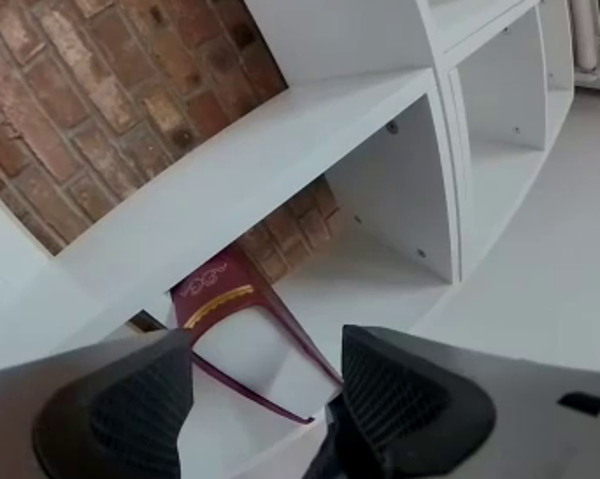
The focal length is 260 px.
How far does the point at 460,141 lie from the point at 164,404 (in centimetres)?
26.1

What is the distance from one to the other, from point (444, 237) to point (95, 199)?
44.9cm

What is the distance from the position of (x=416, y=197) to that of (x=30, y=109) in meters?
0.484

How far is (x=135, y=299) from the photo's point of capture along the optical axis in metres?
0.122

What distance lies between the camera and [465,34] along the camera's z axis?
163mm

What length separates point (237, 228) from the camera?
133 millimetres

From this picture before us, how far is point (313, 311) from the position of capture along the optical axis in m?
0.386

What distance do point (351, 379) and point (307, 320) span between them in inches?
11.63

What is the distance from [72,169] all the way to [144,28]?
219 millimetres

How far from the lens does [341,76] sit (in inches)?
9.35

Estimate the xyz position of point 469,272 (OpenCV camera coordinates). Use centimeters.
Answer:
(22.4, 4.8, 32.8)

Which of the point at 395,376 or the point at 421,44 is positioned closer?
the point at 395,376

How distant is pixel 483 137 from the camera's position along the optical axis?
1.488ft

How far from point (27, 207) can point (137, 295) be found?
33.2cm

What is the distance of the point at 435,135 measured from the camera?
0.617ft

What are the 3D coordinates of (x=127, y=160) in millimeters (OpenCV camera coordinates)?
(-242, -107, 316)

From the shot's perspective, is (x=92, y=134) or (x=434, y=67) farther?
(x=92, y=134)

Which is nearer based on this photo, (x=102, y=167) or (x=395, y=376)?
(x=395, y=376)

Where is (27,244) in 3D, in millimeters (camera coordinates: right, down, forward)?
(-330, 18, 230)

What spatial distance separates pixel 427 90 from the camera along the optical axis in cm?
16.5

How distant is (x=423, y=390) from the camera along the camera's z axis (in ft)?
0.191

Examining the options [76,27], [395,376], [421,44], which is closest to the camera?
[395,376]

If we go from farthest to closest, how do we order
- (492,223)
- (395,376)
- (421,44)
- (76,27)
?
(492,223) > (76,27) > (421,44) > (395,376)
